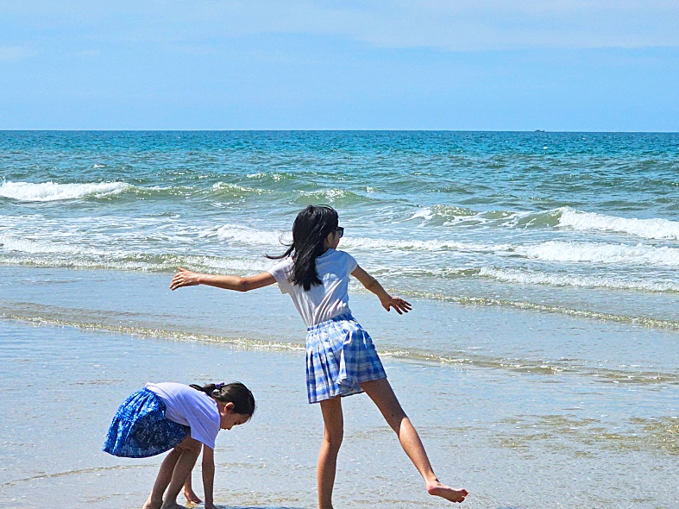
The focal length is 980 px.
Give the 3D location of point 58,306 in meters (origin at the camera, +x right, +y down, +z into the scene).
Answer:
(-3.15, 0.58, 11.31)

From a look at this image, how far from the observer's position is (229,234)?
19.5 m

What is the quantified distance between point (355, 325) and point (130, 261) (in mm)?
11273

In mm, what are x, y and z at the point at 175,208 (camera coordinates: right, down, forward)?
(-4187, -1188, 25528)

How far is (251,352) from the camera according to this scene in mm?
8782

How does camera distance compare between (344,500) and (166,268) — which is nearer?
(344,500)

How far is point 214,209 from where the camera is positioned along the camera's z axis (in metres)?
25.1

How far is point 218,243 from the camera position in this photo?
18.3 m

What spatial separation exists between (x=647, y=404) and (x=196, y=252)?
10.8 metres

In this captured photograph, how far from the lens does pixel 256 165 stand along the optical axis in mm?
45146

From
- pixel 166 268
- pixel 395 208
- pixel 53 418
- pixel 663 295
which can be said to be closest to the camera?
pixel 53 418

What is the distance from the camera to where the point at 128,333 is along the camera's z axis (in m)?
9.70

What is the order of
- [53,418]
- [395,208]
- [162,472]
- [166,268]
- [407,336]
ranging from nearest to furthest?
[162,472] → [53,418] → [407,336] → [166,268] → [395,208]

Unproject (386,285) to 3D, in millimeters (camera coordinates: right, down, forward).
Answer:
(626, 414, 12903)

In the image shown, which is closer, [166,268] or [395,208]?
[166,268]

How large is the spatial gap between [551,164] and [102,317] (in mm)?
33423

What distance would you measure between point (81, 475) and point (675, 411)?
12.8 ft

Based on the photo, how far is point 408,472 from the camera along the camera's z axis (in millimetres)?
5448

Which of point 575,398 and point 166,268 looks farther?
point 166,268

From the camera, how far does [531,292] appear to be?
12.0 metres

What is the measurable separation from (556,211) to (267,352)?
45.8ft

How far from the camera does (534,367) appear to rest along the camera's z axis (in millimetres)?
8030

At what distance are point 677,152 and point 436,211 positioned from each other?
37186 mm
